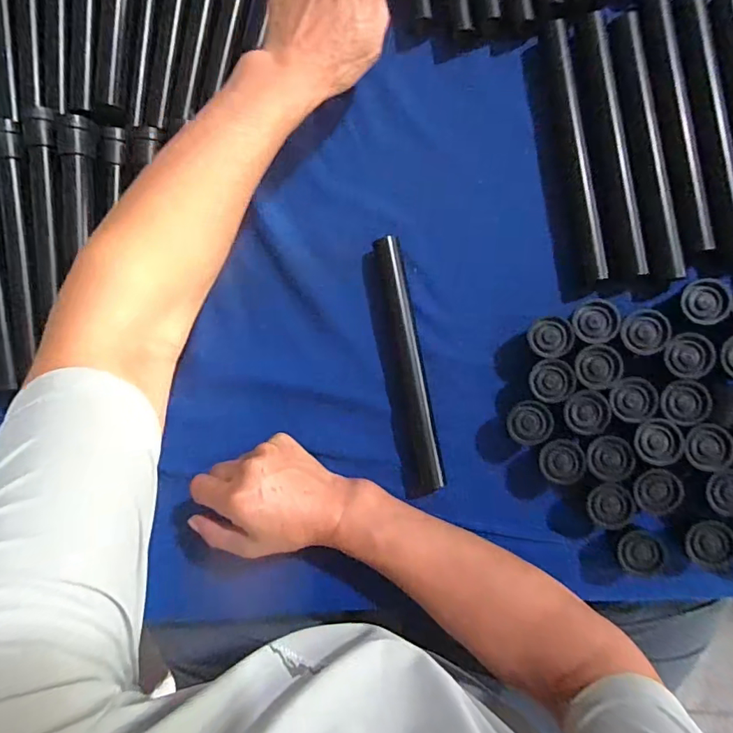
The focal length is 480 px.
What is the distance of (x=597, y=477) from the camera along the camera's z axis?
37.7 centimetres

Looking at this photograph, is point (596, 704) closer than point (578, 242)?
Yes

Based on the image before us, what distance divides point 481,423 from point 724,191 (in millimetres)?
264

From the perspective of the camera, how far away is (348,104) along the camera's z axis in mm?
451

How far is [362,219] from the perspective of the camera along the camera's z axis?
44.4 centimetres

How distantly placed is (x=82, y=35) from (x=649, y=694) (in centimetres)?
69.7

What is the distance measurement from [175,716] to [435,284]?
1.159ft

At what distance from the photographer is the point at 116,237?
0.930ft

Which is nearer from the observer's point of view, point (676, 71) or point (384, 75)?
point (676, 71)

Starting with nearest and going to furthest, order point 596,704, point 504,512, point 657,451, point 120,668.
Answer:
point 120,668, point 596,704, point 657,451, point 504,512

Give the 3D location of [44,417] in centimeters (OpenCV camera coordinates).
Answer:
(-15.7, 2.5, 23.4)

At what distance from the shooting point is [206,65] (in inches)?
17.98

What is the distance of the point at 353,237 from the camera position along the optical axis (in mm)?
443

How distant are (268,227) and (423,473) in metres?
0.267

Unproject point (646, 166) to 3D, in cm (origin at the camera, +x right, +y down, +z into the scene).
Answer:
(23.1, -16.5, 39.5)

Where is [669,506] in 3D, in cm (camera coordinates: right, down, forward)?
(23.2, 10.7, 36.8)

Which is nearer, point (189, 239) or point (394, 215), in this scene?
point (189, 239)

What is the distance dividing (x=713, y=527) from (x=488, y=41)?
439mm

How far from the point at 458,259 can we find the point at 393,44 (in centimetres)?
20.5

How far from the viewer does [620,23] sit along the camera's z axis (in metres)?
0.393

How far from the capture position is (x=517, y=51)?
416mm

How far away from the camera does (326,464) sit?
45.5cm

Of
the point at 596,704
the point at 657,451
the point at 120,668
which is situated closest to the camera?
the point at 120,668
